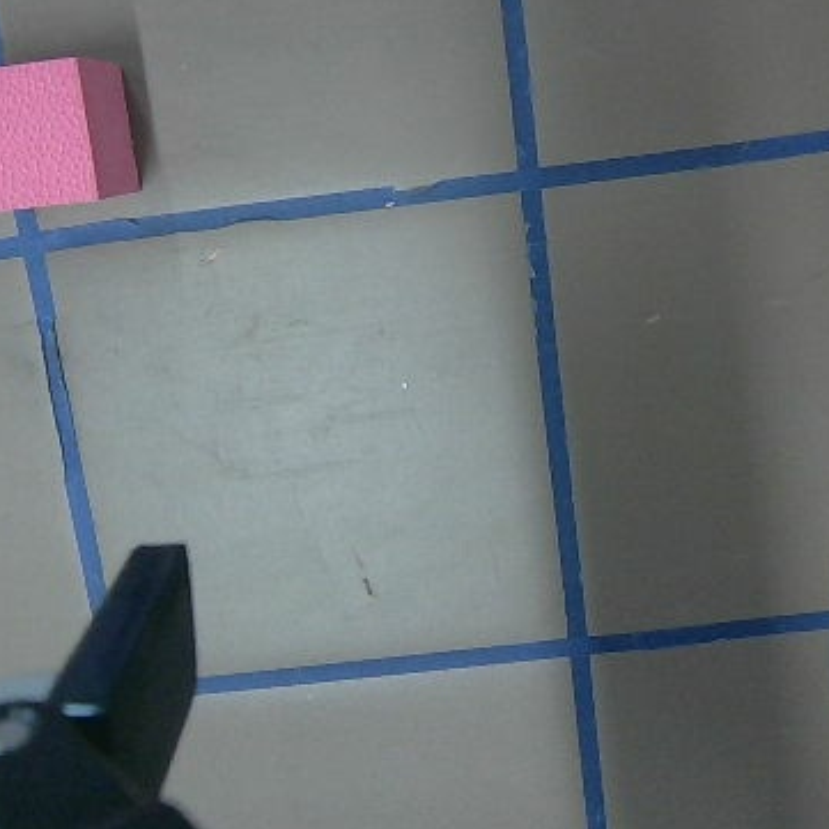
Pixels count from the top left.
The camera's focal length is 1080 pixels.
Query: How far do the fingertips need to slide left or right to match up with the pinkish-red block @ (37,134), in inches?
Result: Left by 7 in.
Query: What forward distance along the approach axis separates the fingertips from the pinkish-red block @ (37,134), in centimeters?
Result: 30 cm.
